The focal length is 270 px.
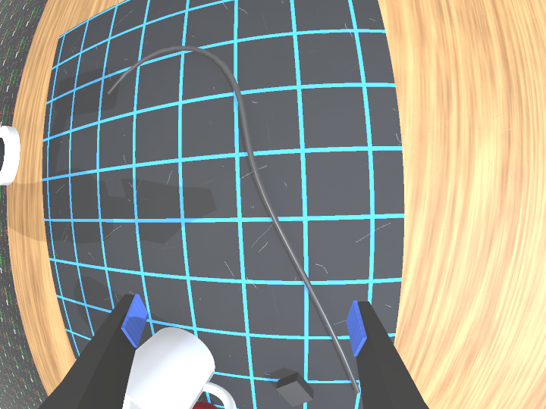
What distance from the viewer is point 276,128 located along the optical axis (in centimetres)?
19.7

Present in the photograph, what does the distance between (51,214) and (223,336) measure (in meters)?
0.249

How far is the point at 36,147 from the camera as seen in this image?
0.823 feet

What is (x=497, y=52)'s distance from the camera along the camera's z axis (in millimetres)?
156

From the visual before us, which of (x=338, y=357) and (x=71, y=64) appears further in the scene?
(x=71, y=64)

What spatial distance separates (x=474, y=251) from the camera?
0.175 m

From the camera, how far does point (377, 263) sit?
0.623 ft

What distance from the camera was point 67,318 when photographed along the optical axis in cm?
25.8

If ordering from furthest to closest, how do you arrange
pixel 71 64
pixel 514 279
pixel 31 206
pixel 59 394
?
pixel 31 206
pixel 71 64
pixel 514 279
pixel 59 394

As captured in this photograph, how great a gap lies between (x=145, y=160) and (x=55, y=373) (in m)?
0.412

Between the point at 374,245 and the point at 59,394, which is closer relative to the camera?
the point at 59,394

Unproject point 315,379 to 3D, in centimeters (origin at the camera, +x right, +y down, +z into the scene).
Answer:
(3.8, 15.7, 20.4)

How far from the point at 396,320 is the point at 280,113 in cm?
18.7

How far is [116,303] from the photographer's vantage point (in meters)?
0.236

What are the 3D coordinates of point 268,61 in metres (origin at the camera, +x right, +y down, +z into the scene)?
(-0.004, -0.113, 0.194)

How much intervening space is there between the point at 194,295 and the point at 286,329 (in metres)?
0.083

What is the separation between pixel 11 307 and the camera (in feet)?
4.056
